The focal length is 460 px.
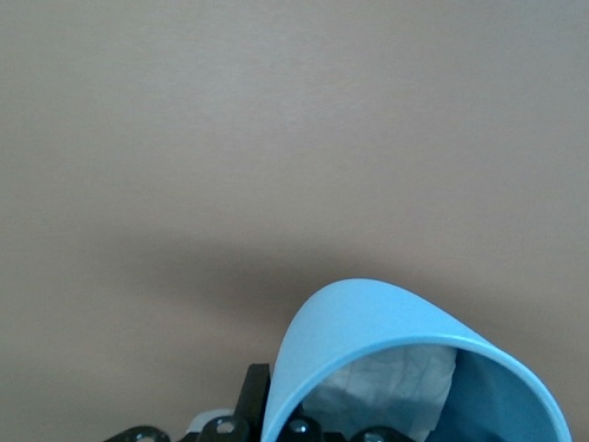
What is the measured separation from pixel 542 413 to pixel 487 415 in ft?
0.097

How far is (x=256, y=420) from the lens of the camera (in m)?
0.128

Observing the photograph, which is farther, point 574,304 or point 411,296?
point 574,304

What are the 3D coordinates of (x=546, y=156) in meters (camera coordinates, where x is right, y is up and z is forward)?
(0.143, 0.037, 0.255)

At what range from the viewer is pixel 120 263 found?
0.260 meters

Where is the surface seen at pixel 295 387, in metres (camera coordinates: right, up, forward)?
(0.000, -0.041, 0.114)

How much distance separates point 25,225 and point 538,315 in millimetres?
300

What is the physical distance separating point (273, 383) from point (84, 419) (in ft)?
0.624

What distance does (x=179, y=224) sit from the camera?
0.847 ft

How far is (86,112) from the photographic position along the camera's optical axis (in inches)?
9.91

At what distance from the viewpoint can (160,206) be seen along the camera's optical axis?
25.7 centimetres

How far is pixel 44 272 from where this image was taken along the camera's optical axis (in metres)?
0.261

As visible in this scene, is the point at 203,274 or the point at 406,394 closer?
the point at 406,394

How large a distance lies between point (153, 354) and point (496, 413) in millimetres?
189

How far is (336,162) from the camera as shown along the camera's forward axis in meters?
0.255

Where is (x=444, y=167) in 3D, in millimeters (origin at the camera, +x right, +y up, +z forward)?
(85, 30, 256)

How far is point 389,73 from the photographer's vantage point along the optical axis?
0.250 m

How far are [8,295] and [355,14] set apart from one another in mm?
251

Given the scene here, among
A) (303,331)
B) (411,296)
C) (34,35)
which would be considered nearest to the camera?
(303,331)

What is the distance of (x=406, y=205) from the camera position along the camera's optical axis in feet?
0.845

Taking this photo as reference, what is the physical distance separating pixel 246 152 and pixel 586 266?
0.207m

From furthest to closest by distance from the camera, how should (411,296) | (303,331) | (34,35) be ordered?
(34,35) > (411,296) > (303,331)
